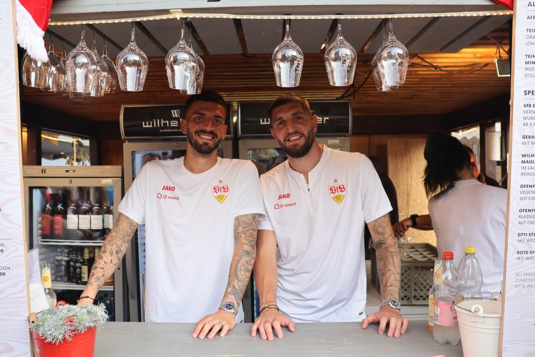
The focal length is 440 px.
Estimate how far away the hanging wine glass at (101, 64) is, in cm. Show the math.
Opposite edges: (93, 31), (91, 96)
Physical size ≈ 26.4 cm
Apparent size = √((93 − 91)² + (96 − 31)²) = 65 px
Depth = focal length × physical size / apparent size = 440 × 26.4 / 65 = 178.7 cm
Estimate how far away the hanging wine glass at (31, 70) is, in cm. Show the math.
Opposite edges: (28, 54), (23, 85)
Physical size ≈ 12.1 cm
Apparent size = √((28 − 23)² + (85 − 54)²) = 31 px
Depth = focal length × physical size / apparent size = 440 × 12.1 / 31 = 171.7 cm
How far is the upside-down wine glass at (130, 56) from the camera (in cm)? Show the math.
Opposite edges: (132, 22), (131, 91)
Physical size ≈ 25.2 cm
Apparent size = √((132 − 131)² + (91 − 22)²) = 69 px
Depth = focal length × physical size / apparent size = 440 × 25.2 / 69 = 160.7 cm
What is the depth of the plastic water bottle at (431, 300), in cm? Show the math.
Opposite edges: (440, 259), (428, 330)
Physical size ≈ 26.9 cm
Apparent size = √((440 − 428)² + (330 − 259)²) = 72 px
Depth = focal length × physical size / apparent size = 440 × 26.9 / 72 = 164.4 cm
